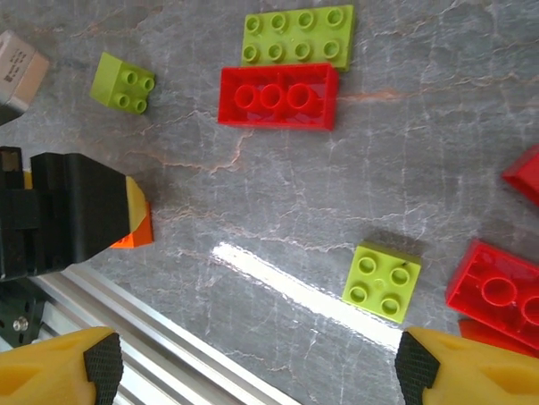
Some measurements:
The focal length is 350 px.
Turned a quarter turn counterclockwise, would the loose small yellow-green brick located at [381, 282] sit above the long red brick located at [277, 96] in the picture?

Yes.

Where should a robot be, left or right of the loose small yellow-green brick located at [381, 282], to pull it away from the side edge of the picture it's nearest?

Left.

